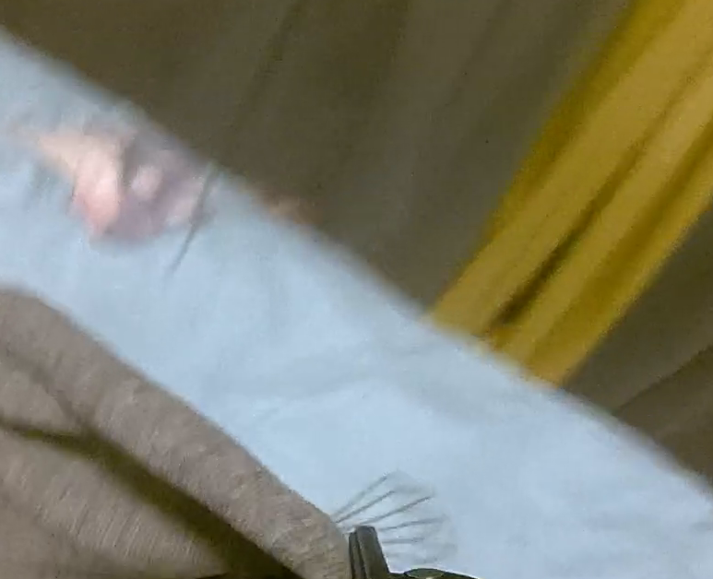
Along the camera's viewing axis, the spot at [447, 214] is 1.03 m out.
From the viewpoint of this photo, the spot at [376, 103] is 0.99 m away.
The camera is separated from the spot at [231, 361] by 0.33 m.
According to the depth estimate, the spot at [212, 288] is 0.35 m from the camera.
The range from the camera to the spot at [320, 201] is 1.09 m.
